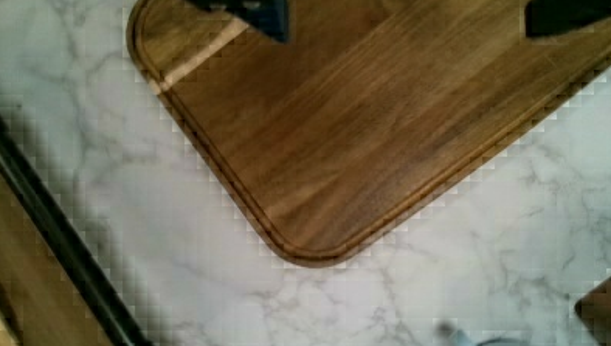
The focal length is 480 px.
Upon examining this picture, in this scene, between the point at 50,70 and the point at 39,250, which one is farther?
the point at 50,70

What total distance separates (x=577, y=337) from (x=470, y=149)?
181 millimetres

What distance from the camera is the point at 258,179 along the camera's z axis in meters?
0.425

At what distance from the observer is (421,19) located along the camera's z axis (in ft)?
1.373

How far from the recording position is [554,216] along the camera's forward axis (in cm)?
41.0

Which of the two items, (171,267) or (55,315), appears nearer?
(55,315)

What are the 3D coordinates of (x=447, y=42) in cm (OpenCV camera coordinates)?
(12.4, -11.4, 41.5)

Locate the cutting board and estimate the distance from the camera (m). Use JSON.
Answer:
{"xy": [377, 129], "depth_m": 0.416}

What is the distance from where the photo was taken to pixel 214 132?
1.417 ft

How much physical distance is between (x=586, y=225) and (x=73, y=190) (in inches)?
18.17

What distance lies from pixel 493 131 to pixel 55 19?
0.424m

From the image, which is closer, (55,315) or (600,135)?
(55,315)

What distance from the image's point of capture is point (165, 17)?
0.444 meters

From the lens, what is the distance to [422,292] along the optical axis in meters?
0.419

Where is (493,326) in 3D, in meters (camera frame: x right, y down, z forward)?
(0.161, 0.131, 0.412)

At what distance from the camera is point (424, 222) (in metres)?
0.421

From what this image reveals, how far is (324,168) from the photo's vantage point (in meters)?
0.419

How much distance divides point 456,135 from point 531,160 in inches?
2.70
